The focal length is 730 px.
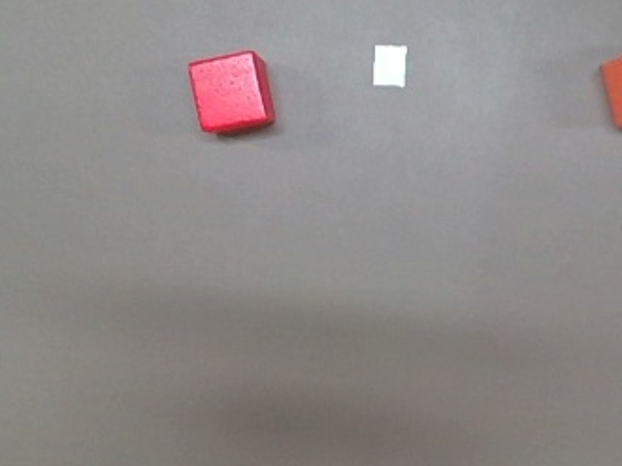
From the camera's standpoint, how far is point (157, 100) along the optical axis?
58.7cm

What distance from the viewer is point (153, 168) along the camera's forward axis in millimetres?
592

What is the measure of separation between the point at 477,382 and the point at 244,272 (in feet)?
0.692

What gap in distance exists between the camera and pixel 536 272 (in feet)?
1.887

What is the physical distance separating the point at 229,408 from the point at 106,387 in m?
0.105

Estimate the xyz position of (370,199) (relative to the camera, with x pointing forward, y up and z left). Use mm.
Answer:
(580, 26, -47)

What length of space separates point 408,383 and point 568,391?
13.2cm

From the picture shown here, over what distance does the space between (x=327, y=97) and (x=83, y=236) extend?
0.226 m

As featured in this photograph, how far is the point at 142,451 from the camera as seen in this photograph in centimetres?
61.7

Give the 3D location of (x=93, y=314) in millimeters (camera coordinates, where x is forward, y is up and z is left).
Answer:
(608, -68, 179)

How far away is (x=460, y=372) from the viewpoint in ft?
1.929

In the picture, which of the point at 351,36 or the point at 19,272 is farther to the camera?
the point at 19,272

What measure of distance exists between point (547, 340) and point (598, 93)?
0.647ft

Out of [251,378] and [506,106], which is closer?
[506,106]

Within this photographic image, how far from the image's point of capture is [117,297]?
605 mm

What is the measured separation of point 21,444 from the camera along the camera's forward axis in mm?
625

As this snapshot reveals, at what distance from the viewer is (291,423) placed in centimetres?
60.4

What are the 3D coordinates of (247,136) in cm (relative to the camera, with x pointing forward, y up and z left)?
(58.4, 7.5, 4.9)

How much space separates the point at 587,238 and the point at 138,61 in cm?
37.8

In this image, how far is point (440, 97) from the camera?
0.568 meters
